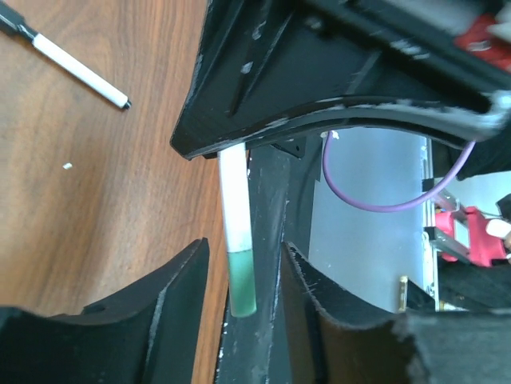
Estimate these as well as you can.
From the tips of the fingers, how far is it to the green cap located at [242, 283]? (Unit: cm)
1.8 centimetres

